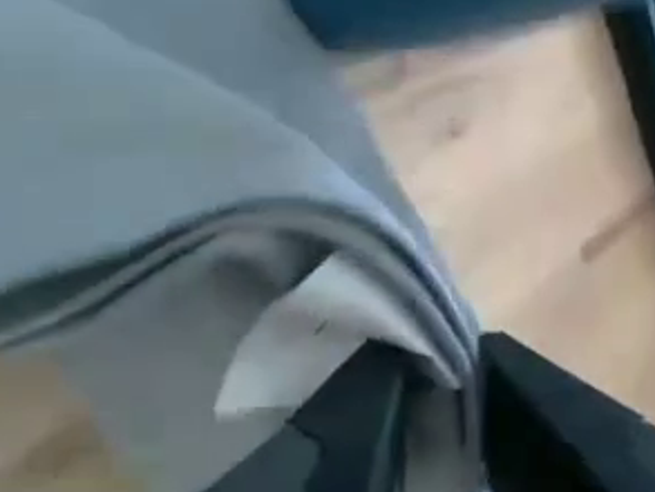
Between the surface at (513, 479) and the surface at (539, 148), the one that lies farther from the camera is the surface at (539, 148).
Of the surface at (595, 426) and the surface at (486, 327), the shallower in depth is the surface at (595, 426).
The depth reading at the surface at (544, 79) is 0.291 m.
